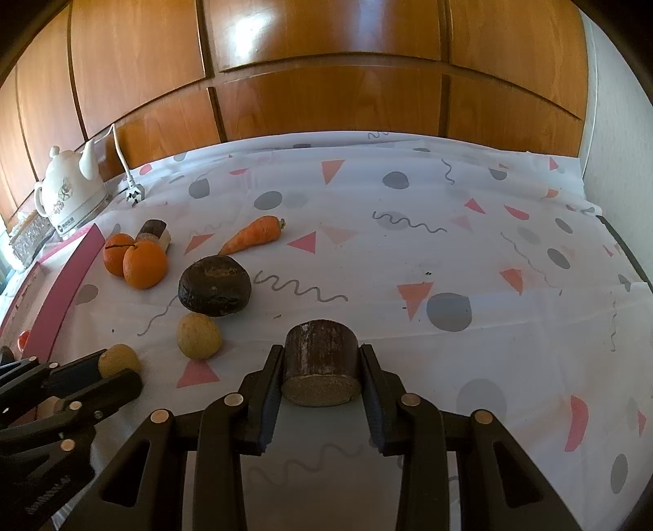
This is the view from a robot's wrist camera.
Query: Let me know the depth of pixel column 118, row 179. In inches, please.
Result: 14.8 inches.
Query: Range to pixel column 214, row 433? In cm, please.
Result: 5.9 centimeters.
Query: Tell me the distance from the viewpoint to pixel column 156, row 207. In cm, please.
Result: 26.3 centimeters.
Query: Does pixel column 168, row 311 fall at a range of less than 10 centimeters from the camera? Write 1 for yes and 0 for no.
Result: 0
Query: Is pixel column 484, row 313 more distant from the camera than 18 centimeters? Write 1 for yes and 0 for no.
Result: 0
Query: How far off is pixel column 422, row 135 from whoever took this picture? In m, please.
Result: 0.335 meters.
